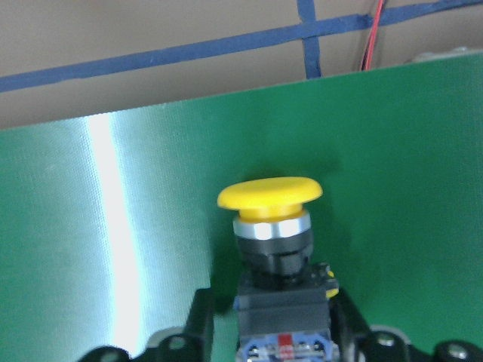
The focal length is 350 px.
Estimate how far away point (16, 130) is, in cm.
16.0
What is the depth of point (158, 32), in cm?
22.8
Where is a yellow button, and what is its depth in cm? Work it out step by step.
Location: (275, 199)
Edges: (218, 203), (320, 195)
Span in the image = sqrt((320 - 218)**2 + (203 - 195)**2) = 102 px
True span ~ 4.1 cm
Distance = focal length * true span / span in the image = 350 * 4.1 / 102 = 14.1 cm
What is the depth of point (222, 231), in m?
0.160
